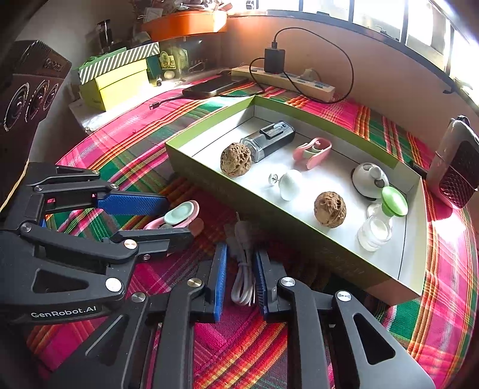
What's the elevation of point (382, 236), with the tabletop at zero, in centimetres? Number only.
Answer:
1.9
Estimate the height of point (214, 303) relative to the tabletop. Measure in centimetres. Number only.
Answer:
4.3
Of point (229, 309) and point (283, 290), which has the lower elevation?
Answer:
point (229, 309)
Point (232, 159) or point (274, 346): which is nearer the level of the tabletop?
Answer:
point (274, 346)
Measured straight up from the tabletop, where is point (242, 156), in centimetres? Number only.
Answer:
2.6
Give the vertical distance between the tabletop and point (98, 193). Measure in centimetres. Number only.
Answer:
4.5
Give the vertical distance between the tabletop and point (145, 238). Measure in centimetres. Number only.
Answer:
3.8
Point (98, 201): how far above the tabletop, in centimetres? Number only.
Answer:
4.5
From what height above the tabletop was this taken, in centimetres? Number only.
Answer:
12.5
